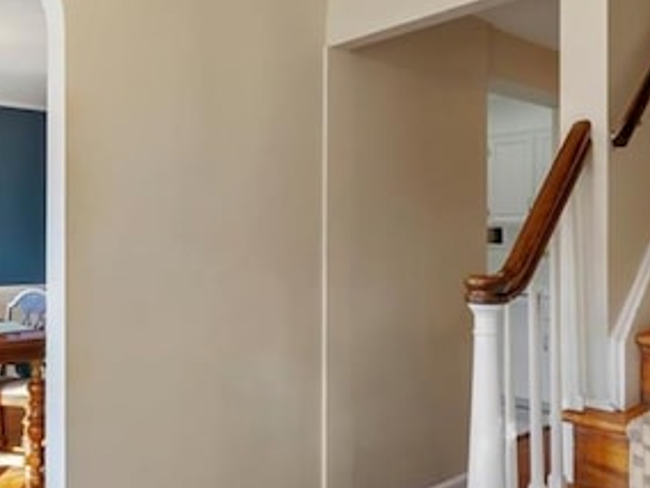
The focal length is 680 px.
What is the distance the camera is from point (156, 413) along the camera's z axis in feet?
7.04

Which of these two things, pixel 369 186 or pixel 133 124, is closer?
pixel 133 124

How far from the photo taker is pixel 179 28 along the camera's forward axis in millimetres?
2280

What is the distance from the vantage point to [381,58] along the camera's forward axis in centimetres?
306

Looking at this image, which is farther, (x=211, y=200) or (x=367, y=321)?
(x=367, y=321)

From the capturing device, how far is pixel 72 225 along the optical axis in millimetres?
1942

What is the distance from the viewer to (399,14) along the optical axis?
2.62m

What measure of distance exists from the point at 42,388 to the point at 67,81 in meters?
2.16

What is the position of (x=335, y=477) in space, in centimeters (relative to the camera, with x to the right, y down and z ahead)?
(3, 97, 280)

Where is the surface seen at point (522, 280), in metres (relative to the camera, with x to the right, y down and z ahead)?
(0.45, 0.10, 1.74)

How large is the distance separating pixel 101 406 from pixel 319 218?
1.17 m

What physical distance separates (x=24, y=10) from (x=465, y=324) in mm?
2781

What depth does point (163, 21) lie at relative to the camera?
2231 millimetres

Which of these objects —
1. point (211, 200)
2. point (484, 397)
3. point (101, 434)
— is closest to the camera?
point (484, 397)

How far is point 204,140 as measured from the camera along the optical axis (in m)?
2.34

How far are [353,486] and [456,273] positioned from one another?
1.16m

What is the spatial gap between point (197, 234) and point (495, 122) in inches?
146

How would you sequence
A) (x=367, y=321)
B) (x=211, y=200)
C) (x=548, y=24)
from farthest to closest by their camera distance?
(x=548, y=24)
(x=367, y=321)
(x=211, y=200)

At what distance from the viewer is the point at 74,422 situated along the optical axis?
6.27 feet

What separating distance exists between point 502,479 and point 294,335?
1.15 m

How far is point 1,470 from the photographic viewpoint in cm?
352

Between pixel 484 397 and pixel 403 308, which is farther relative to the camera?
pixel 403 308

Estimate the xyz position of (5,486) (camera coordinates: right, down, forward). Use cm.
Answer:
(-169, 128, 329)
